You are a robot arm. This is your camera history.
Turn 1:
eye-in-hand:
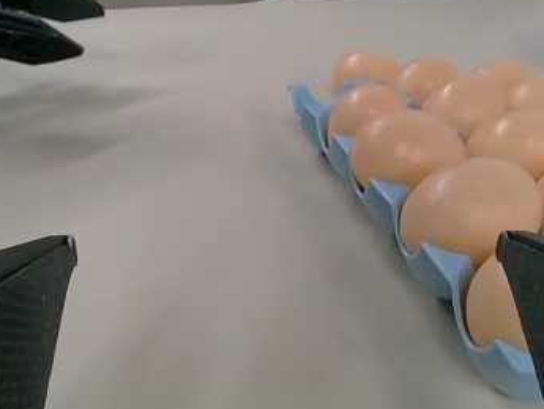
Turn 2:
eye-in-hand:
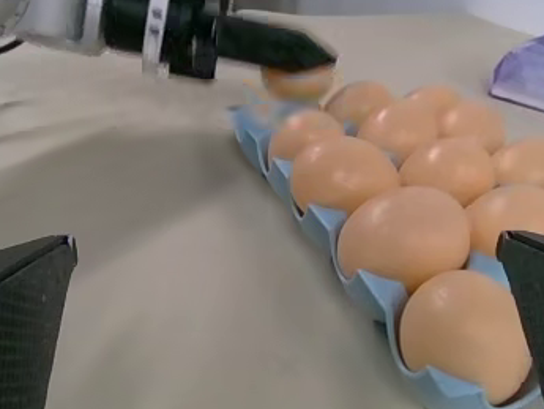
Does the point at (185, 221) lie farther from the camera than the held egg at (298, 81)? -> No
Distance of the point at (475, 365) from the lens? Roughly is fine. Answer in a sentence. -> From where the picture was taken, the point at (475, 365) is about 18 cm away.
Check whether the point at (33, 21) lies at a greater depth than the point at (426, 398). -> Yes
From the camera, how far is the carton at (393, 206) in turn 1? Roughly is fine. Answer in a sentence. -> Looking through the camera, the carton at (393, 206) in turn 1 is about 24 cm away.
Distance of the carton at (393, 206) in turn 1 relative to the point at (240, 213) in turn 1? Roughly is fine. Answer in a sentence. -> Taking depth into account, the point at (240, 213) in turn 1 and the carton at (393, 206) in turn 1 are 8 cm apart.
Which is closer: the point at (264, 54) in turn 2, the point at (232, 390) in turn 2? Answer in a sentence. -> Between the point at (232, 390) in turn 2 and the point at (264, 54) in turn 2, the nearer to the camera turns out to be the point at (232, 390) in turn 2.
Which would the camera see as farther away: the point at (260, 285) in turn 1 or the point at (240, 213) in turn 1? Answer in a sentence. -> For the point at (260, 285) in turn 1 versus the point at (240, 213) in turn 1, the deeper object is the point at (240, 213) in turn 1.
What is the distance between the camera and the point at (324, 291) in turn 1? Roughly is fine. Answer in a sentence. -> Seen from the camera, the point at (324, 291) in turn 1 lies at a depth of 24 cm.
